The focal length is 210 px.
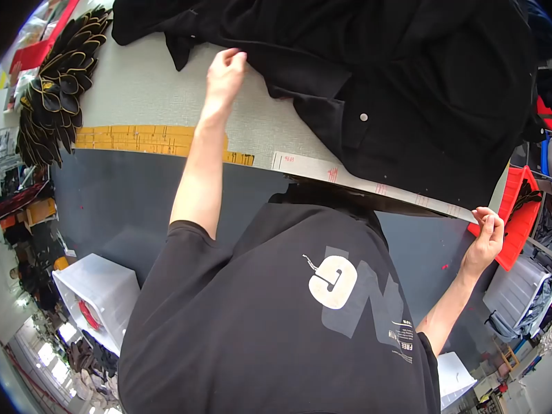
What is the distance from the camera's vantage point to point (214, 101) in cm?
27.7

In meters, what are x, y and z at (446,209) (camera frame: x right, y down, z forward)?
(0.406, 0.000, 0.389)

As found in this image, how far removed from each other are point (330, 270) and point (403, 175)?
0.268 meters

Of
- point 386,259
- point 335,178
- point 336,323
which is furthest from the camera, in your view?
point 335,178

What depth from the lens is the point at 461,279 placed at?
0.825 feet

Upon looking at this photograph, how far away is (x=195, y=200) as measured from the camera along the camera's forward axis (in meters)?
0.299

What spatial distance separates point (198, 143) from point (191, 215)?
4.15 inches

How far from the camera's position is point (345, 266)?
0.957ft

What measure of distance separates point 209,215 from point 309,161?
0.724 feet

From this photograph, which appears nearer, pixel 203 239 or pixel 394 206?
pixel 203 239

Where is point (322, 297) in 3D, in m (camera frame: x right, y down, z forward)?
(0.054, 0.108, 0.234)

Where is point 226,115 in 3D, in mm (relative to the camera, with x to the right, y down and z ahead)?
(-77, -140, 298)

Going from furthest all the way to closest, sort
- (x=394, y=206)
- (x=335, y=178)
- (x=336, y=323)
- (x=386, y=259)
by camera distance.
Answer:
(x=394, y=206)
(x=335, y=178)
(x=386, y=259)
(x=336, y=323)

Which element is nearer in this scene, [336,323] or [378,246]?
[336,323]

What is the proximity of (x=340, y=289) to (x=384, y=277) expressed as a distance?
96 millimetres

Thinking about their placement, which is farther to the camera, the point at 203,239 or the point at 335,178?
the point at 335,178

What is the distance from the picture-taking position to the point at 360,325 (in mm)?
211

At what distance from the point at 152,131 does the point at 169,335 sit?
1.506 feet

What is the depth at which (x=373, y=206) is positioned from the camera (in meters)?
0.512

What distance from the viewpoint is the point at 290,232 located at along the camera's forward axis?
34.3 cm

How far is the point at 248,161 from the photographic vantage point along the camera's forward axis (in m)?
0.429

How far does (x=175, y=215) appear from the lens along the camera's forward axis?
302 mm

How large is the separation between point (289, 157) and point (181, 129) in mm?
251
